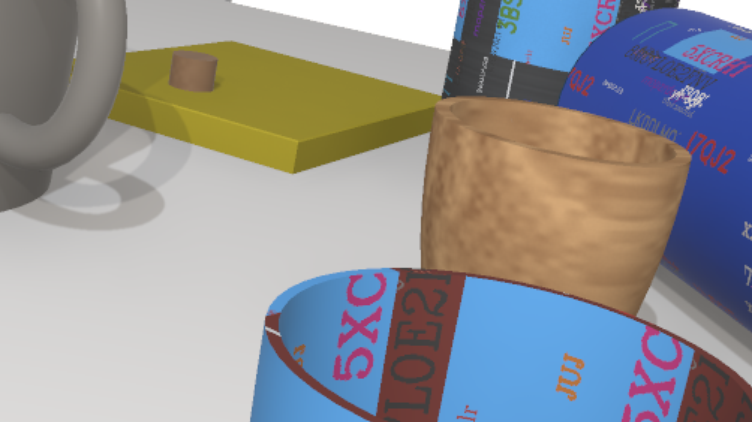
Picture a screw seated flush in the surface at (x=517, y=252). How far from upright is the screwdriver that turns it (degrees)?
83

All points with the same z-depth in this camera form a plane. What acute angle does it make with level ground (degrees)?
74

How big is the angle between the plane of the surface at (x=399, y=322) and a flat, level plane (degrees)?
88

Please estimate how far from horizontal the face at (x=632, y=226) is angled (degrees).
87

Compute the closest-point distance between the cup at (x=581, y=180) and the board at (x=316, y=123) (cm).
10

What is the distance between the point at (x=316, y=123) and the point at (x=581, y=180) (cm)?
17

